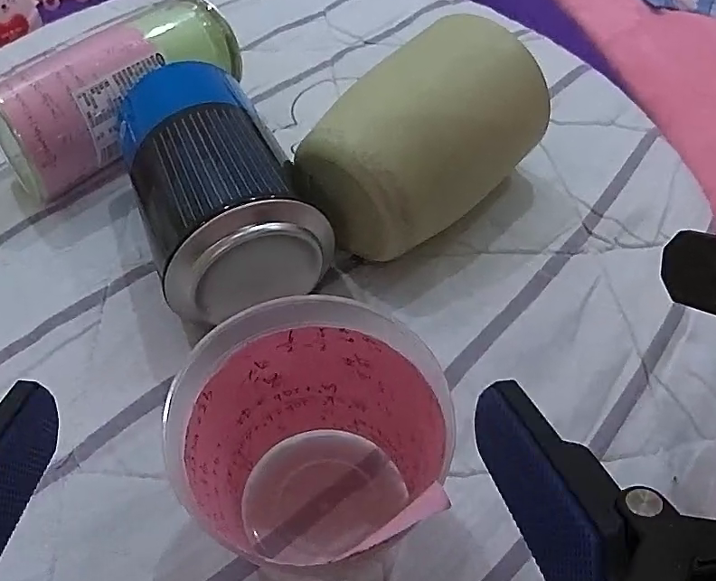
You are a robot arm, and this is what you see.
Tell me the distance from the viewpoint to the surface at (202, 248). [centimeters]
That's 17.4 centimeters.
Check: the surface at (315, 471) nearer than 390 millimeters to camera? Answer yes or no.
yes
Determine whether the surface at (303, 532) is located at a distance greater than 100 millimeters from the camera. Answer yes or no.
yes
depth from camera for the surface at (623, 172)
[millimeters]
Estimated at 275 millimeters.
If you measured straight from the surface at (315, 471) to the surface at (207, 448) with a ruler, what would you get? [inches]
2.2 inches or so.
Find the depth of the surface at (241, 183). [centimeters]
It's about 18.1 centimeters away.
